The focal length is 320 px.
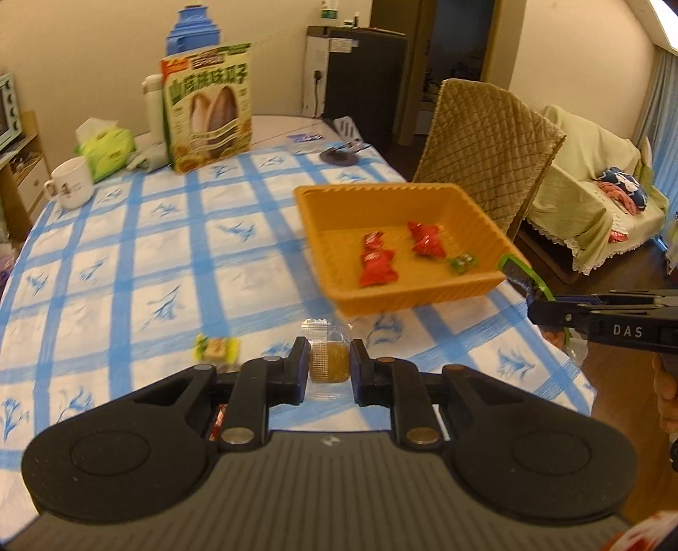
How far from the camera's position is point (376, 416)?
0.27m

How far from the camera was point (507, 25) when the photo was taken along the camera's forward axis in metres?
1.27

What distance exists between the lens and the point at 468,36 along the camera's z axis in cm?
295.6

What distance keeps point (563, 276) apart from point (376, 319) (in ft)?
6.01

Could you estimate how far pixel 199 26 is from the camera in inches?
19.29

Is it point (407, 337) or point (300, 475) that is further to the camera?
point (407, 337)

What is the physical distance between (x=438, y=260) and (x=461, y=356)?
0.16 m

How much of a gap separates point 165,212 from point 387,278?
0.38 metres

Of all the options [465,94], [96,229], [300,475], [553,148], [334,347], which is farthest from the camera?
[465,94]

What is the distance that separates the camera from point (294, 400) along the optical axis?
93 mm

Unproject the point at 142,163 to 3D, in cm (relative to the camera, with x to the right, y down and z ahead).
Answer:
(-40.5, -22.4, 56.9)

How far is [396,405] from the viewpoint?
7.3 cm

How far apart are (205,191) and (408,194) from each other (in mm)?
355

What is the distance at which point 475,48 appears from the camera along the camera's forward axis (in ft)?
10.20

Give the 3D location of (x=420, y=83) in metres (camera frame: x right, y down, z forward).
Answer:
(0.812, -1.659, 2.424)

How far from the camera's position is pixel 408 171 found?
2.43 m

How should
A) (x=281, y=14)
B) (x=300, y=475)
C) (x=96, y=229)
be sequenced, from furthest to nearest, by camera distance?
(x=281, y=14)
(x=96, y=229)
(x=300, y=475)

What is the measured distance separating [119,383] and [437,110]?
1.06m

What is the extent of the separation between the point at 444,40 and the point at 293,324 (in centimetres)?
415.9

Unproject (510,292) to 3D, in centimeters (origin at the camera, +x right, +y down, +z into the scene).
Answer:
(26.4, 3.6, 40.9)

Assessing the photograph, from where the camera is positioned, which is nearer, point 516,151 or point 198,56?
point 198,56

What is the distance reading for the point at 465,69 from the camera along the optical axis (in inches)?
131.78
